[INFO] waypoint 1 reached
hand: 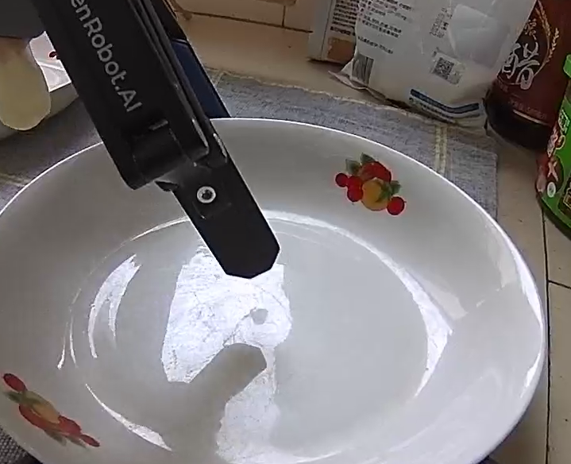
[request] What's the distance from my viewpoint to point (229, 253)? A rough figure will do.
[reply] Point (229, 253) sits 0.16 meters from the camera.
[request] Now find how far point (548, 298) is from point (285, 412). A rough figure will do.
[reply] From point (285, 412) to point (548, 298) it is 0.14 meters.
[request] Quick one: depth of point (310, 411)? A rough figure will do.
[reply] The z-distance from the camera to point (310, 411) is 0.15 meters.
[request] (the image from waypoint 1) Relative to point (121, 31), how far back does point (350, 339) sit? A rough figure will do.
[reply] The distance from the camera to point (350, 339) minus the distance to point (121, 31) comes out to 0.06 meters.
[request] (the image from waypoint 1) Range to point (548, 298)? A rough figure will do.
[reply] The estimated depth of point (548, 298) from the camera is 0.23 meters.
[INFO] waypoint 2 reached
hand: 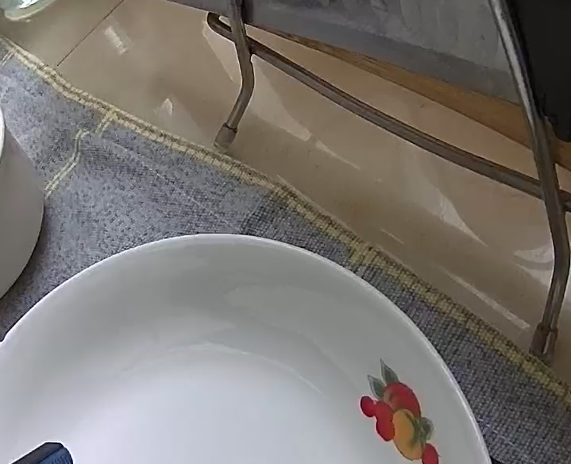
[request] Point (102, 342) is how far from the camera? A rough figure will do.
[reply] The photo places point (102, 342) at a depth of 0.16 meters.
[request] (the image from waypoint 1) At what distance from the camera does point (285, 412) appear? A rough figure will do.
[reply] Point (285, 412) lies at roughly 0.15 meters from the camera.
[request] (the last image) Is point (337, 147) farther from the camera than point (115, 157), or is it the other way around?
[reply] Between point (337, 147) and point (115, 157), the one lying at greater depth is point (115, 157).
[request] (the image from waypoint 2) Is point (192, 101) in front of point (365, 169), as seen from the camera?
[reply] nope
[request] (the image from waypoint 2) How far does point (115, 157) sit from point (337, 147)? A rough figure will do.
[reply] Going straight from point (337, 147) to point (115, 157) covers 0.10 meters.
